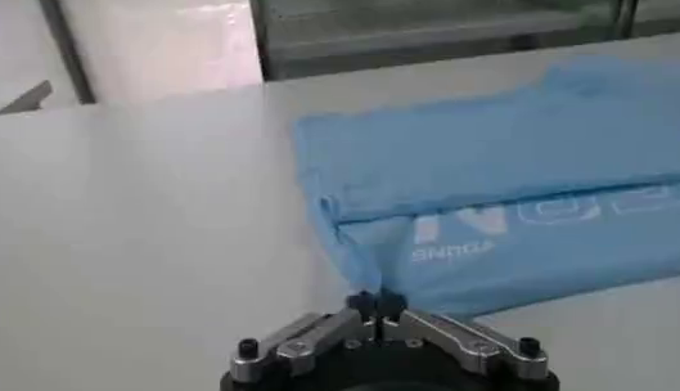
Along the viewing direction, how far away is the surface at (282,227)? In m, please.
0.294 m

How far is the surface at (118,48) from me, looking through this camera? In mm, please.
1564 mm

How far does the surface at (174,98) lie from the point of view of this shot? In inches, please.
21.5 in

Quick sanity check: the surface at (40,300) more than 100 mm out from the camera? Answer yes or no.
yes

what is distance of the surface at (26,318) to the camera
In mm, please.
242 mm

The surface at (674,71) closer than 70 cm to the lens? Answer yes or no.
yes

